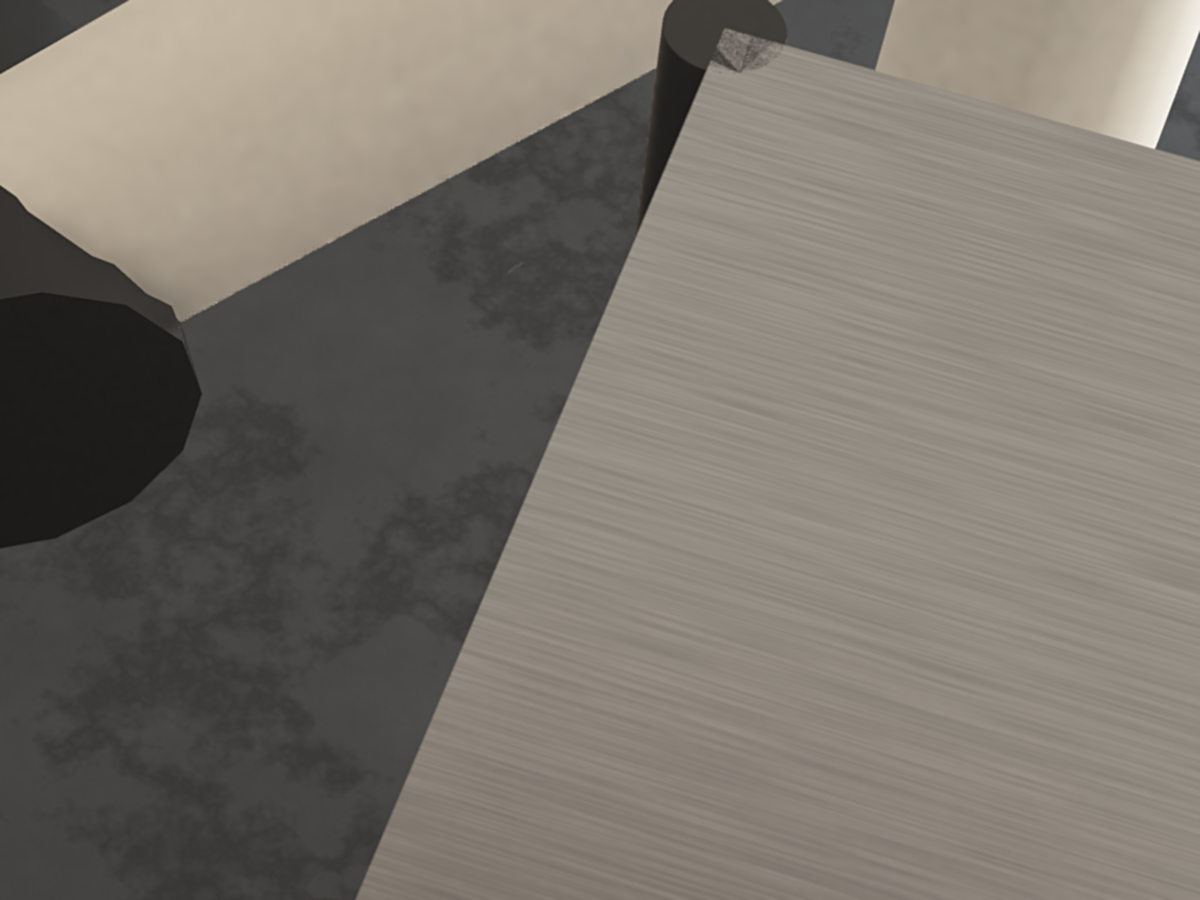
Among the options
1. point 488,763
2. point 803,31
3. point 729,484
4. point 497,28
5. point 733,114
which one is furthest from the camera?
point 803,31

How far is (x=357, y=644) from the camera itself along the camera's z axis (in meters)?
1.362

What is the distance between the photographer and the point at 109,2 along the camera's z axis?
5.142 ft

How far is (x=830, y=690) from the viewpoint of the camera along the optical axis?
461 mm

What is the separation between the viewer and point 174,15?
0.801 m

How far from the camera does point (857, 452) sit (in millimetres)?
486

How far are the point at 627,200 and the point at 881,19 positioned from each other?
0.167m

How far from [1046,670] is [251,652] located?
35.90 inches

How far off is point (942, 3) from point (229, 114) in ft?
0.549

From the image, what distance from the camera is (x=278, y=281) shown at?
1.473 metres

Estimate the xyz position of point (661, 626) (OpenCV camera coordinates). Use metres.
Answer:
(0.008, 0.023, 0.465)

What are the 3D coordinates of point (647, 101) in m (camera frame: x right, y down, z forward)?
(0.021, -0.154, 1.556)

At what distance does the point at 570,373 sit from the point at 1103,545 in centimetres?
98.0

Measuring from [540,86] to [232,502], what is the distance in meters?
0.637

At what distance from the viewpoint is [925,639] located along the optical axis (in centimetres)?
46.7

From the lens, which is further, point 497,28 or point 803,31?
point 803,31

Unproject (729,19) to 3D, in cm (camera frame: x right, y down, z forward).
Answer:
(2.0, -6.6, 53.7)

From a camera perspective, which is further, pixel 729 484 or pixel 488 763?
pixel 729 484

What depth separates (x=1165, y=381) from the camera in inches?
19.63

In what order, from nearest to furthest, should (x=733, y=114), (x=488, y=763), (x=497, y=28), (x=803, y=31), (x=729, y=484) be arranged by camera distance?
1. (x=488, y=763)
2. (x=729, y=484)
3. (x=733, y=114)
4. (x=497, y=28)
5. (x=803, y=31)

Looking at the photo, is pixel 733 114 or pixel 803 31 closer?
pixel 733 114

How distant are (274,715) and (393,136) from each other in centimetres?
57.9

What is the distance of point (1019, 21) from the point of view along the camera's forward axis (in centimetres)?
80.4
